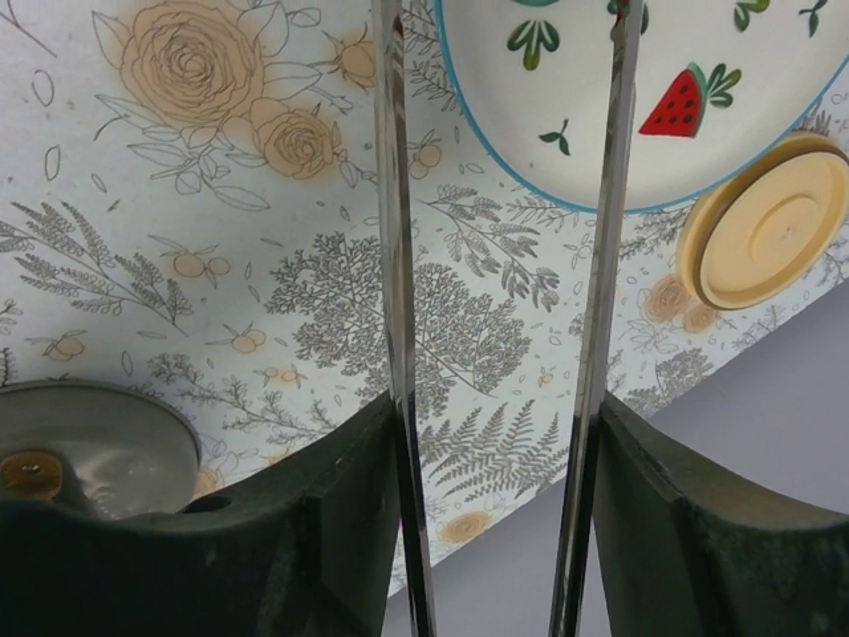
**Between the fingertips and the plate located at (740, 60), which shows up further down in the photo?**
the fingertips

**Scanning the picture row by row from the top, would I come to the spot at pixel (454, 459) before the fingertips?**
no

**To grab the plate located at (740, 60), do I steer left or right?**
right

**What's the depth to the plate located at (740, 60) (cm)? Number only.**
25.6

